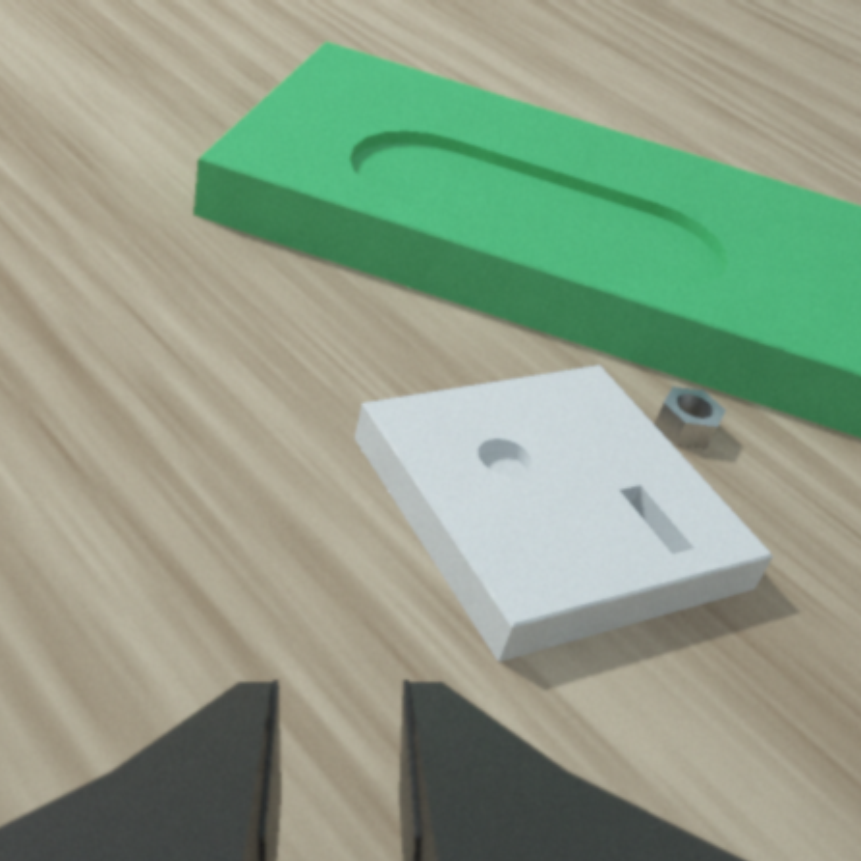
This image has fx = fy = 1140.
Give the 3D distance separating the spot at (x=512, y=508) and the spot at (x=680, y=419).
Approx. 6 cm.
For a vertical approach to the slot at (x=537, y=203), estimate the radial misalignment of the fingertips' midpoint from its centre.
Approx. 19 cm.
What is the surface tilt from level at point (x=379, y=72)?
Approx. 0°.
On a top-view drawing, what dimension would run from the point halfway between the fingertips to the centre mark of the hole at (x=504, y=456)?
Approx. 10 cm.
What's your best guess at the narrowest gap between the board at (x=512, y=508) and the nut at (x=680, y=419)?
Approx. 1 cm.
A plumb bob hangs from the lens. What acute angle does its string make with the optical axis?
Approx. 52°.
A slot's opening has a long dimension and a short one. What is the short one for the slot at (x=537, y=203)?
Approx. 4 cm.
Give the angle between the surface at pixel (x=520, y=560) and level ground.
Approx. 0°.
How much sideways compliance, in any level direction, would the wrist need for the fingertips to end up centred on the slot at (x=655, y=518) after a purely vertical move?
Approx. 10 cm.
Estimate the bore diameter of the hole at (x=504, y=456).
Approx. 1 cm.
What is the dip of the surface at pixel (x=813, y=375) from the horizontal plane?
Approx. 90°.
